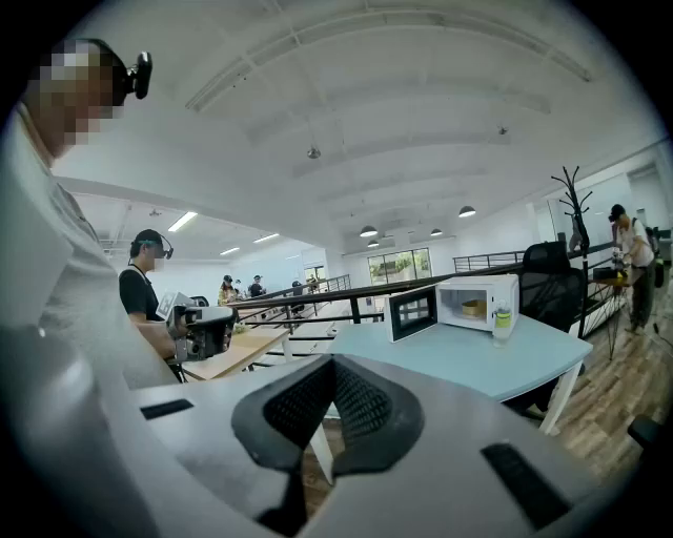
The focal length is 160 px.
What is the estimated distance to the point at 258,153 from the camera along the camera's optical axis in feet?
7.20

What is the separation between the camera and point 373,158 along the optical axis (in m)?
3.06

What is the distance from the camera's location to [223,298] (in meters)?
2.75

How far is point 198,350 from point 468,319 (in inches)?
43.49

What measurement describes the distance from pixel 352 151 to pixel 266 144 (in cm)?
171.1

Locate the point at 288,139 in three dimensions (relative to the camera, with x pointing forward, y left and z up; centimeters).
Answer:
(219.2, 82.0, 227.6)

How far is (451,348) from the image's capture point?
56.9 centimetres

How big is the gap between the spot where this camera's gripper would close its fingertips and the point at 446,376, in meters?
0.58

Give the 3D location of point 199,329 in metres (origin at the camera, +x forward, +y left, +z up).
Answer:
(0.235, 0.260, -0.110)

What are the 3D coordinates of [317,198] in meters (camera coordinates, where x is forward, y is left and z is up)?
(4.302, 0.559, 2.122)

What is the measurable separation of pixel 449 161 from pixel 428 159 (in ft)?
2.15

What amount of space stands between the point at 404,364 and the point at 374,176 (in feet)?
14.29

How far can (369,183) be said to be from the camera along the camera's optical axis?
4.04 meters

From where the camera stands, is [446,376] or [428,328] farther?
[428,328]

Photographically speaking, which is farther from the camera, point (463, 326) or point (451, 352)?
point (463, 326)

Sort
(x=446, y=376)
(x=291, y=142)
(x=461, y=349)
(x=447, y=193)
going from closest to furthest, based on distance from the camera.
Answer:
(x=446, y=376), (x=461, y=349), (x=291, y=142), (x=447, y=193)

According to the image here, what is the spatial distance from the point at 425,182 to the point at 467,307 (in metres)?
4.70

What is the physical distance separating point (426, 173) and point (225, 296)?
19.067ft

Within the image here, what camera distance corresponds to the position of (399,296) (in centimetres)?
76.6

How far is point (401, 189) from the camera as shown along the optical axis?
431.8 centimetres

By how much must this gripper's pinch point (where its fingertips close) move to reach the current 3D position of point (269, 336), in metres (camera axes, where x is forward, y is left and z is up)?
(1.059, 0.528, -0.471)

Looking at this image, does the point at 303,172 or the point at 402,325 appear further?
the point at 303,172

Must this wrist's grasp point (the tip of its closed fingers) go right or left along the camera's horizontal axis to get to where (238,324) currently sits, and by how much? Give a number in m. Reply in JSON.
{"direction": "left", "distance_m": 0.946}

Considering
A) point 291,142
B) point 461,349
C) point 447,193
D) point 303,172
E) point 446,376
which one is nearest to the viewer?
point 446,376

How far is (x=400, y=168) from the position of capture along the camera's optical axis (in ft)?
11.41

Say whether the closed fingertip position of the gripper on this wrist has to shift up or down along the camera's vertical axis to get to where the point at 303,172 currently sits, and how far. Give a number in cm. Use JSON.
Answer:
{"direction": "up", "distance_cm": 229.2}

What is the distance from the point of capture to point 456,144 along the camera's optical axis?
246.3 centimetres
